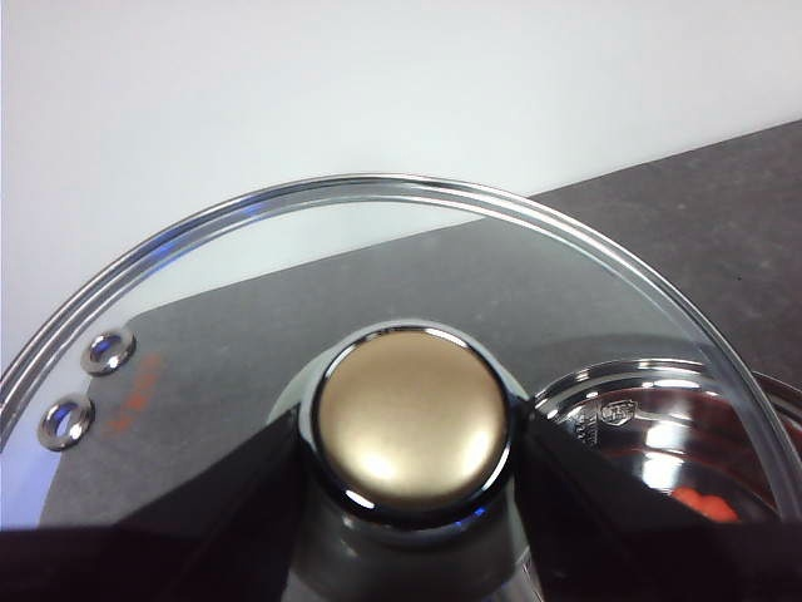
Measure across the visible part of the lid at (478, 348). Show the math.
True size ≈ 20.6 cm
Opposite edges: (20, 354), (728, 346)
Apparent size = sqrt((728 - 20)^2 + (354 - 346)^2) = 708 px
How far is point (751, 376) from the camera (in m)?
0.162
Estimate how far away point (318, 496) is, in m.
0.114
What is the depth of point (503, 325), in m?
0.658
